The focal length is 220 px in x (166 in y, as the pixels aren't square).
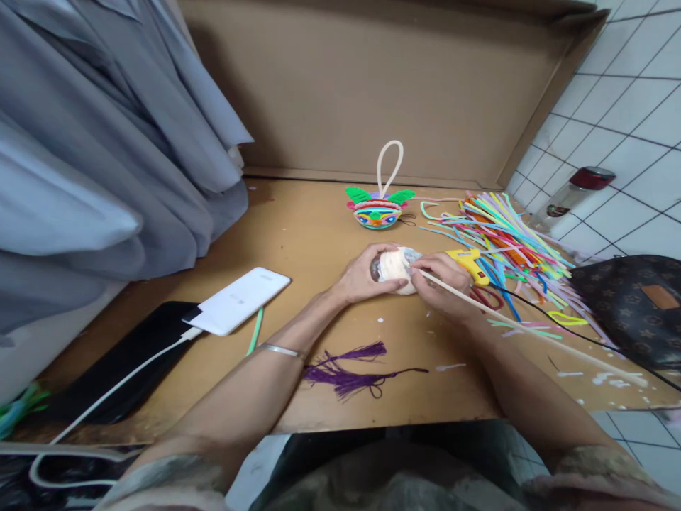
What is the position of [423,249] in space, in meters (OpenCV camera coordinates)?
(0.181, -0.019, 0.457)

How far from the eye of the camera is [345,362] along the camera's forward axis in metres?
0.309

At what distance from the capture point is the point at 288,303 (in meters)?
0.399

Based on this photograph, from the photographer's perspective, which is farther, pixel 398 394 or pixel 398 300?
pixel 398 300

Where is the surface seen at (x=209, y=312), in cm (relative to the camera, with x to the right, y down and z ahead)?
(-17.6, 10.7, 36.7)

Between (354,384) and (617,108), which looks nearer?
(354,384)

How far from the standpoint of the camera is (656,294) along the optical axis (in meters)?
0.230

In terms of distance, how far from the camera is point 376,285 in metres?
0.311

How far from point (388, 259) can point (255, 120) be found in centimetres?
69.7

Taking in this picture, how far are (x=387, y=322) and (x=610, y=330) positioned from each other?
0.365 meters

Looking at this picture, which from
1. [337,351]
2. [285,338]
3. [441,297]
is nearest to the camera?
[441,297]

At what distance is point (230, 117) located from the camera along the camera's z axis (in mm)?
518

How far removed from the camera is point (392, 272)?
0.316 metres

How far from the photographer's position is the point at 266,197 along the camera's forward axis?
0.661 meters

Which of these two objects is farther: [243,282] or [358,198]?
[358,198]

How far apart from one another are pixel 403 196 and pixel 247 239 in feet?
1.143

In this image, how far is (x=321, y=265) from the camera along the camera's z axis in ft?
1.499

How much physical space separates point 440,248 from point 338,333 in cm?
30.1

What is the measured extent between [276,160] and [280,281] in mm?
540

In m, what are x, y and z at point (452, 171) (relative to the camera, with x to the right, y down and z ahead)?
(0.390, -0.392, 0.705)

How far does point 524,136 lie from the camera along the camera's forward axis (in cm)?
55.7

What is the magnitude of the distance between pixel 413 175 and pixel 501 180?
30.8cm

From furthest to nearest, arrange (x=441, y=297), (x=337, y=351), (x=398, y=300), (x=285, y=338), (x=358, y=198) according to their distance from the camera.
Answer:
(x=358, y=198) > (x=398, y=300) > (x=337, y=351) > (x=285, y=338) > (x=441, y=297)
